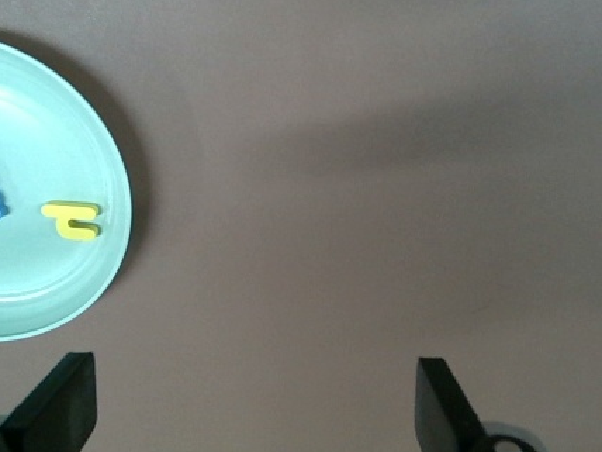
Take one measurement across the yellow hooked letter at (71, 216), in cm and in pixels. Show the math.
Real span ≈ 2.5 cm
Edges: (71, 202), (71, 240)
Apparent span = 240 - 202 = 38 px
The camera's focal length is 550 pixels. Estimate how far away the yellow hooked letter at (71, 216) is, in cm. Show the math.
Depth = focal length × real span / apparent span = 550 × 2.5 / 38 = 36.2 cm
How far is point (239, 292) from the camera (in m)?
0.386
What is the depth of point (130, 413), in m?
0.415
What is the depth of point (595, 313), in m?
0.410
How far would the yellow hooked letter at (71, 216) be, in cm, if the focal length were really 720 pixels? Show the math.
Depth = focal length × real span / apparent span = 720 × 2.5 / 38 = 47.4 cm
